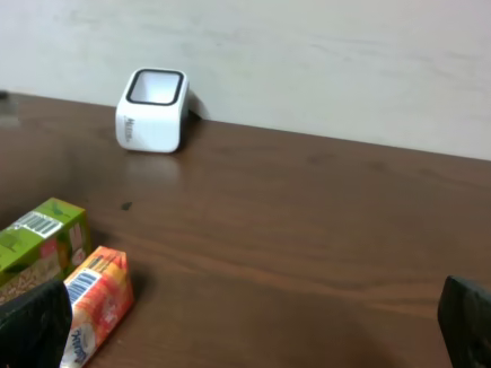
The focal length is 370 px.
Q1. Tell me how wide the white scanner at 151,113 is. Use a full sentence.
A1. Measured across, the white scanner at 151,113 comes to 3.6 inches.

